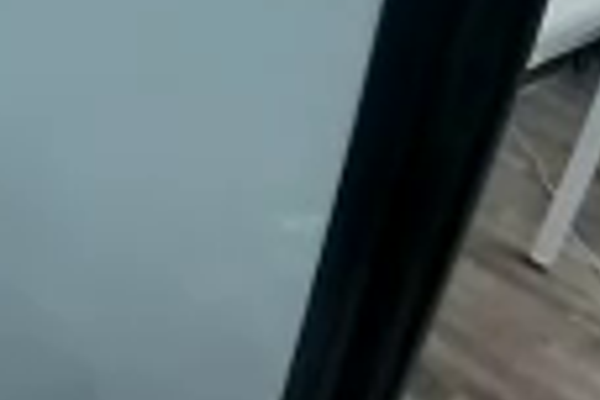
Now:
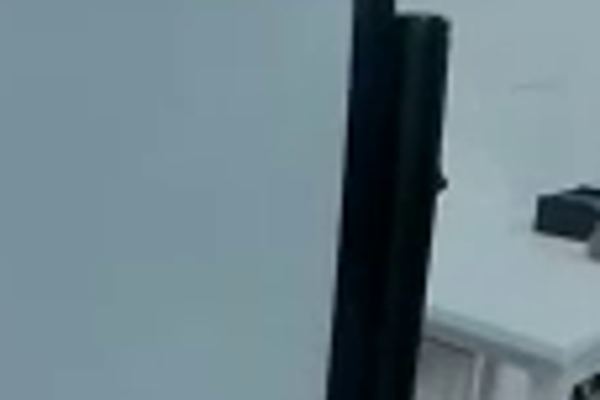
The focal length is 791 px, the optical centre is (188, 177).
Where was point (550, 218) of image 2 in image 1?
out of view
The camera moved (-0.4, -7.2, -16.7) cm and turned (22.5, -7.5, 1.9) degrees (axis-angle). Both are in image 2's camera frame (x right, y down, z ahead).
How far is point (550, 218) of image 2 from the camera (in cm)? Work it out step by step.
Same point in image 1: out of view, so can't triangulate
Estimated depth ≈ 166.1 cm
